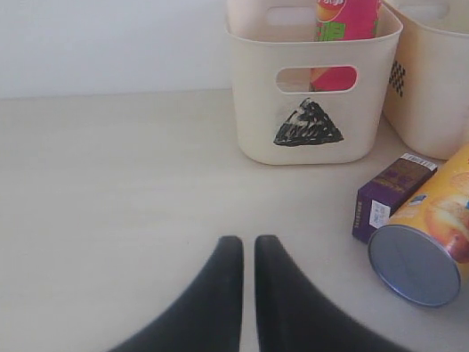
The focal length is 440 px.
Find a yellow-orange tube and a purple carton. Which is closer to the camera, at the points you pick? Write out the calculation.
Yellow-orange tube: at (452, 221), depth ≈ 31.4 cm
Purple carton: at (389, 194), depth ≈ 36.1 cm
Compare the depths: 31.4 < 36.1
Closer to the camera: yellow-orange tube
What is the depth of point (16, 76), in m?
0.650
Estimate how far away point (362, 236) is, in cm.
38.4
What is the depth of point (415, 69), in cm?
46.6
